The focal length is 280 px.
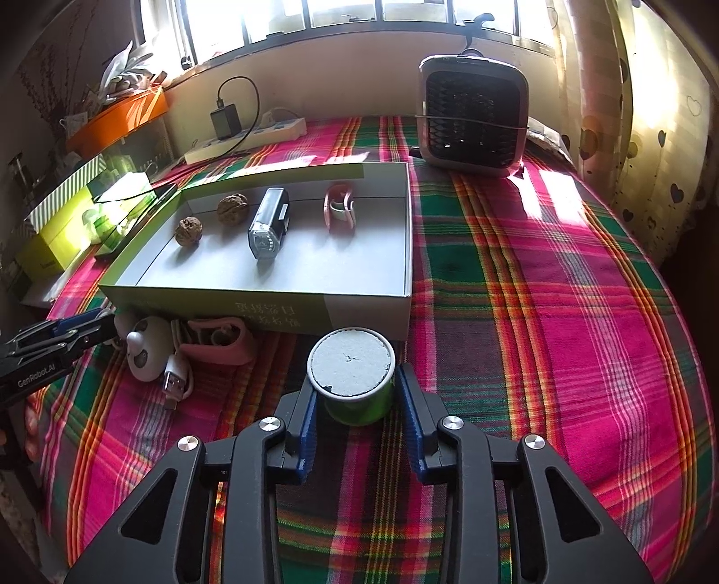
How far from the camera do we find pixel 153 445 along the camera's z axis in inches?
4.33

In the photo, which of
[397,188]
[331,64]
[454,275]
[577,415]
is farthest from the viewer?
[331,64]

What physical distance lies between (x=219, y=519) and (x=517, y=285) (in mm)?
212

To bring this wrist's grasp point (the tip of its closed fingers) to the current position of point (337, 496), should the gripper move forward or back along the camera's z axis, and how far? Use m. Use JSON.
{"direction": "back", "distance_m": 0.033}

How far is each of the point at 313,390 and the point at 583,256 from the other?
22.7 cm

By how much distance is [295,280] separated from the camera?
0.18 metres

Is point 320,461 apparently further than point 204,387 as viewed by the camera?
No

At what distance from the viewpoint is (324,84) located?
1.408 ft

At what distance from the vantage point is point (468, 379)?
12.5cm

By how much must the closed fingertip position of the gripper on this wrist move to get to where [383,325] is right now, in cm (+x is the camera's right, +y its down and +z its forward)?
(1.1, -2.5, 0.5)

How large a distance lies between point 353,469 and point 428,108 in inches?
11.77

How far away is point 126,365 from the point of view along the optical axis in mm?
146

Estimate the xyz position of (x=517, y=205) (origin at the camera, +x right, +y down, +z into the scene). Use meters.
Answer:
(0.154, -0.092, 0.222)

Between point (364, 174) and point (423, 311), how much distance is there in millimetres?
134

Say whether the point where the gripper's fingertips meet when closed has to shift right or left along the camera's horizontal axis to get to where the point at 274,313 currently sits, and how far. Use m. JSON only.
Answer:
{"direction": "left", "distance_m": 0.043}

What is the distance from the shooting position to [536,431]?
0.10 meters

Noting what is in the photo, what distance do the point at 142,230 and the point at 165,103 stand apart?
1.633ft

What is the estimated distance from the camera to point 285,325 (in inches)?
5.68

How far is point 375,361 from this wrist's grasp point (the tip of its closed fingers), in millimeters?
30

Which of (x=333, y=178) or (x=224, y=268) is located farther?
(x=333, y=178)

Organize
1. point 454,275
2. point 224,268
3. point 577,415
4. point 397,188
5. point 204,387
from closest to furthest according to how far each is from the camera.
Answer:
1. point 577,415
2. point 204,387
3. point 454,275
4. point 224,268
5. point 397,188

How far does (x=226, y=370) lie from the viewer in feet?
0.46

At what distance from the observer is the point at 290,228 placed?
21.7 centimetres

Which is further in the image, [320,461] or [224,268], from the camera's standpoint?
[224,268]

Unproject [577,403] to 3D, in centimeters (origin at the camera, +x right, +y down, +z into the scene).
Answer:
(11.6, 5.4, 10.4)

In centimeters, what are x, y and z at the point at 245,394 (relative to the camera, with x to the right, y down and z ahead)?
(-5.9, 4.9, 13.1)

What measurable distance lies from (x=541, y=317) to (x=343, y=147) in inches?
13.01
